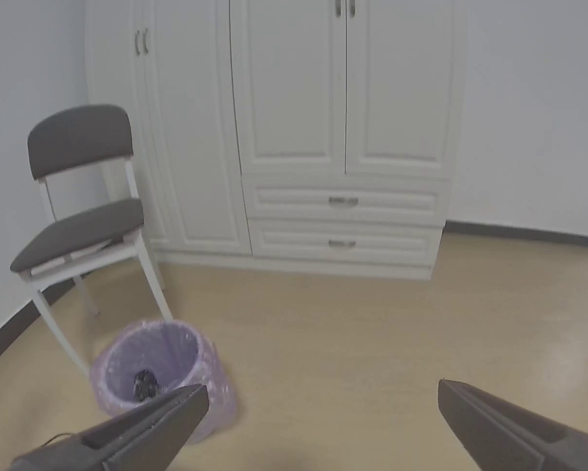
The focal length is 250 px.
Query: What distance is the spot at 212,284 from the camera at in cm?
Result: approximately 109.0 cm
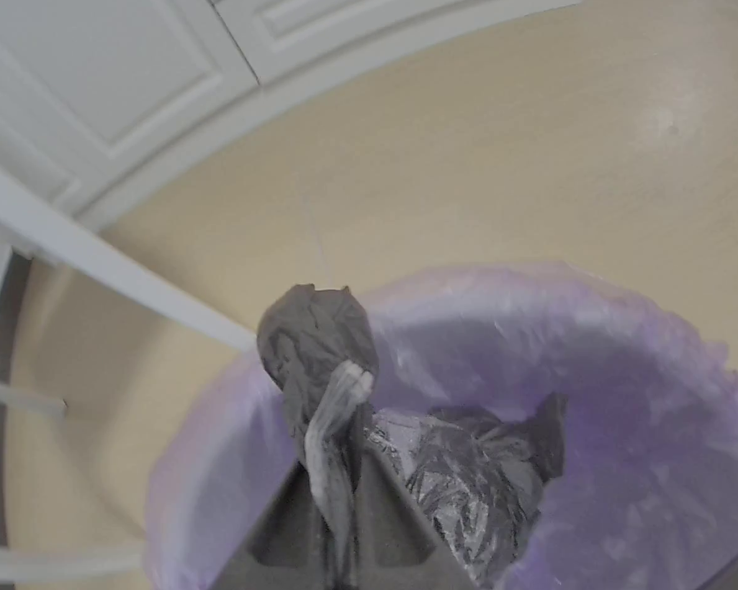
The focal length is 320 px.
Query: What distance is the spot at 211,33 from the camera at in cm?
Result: approximately 40.5 cm
